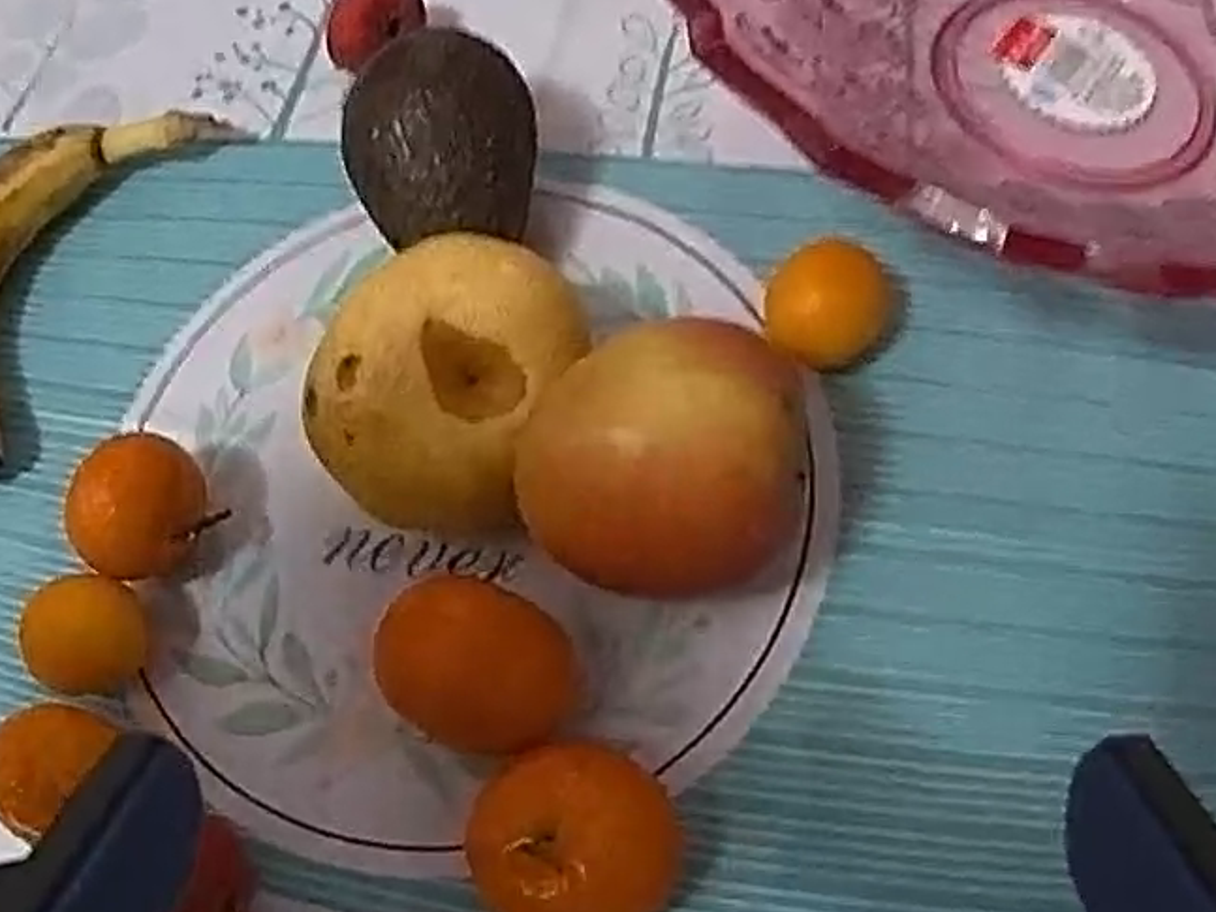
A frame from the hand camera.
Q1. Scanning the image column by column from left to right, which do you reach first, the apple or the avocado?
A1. The avocado

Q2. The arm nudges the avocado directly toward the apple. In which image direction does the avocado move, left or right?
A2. Right

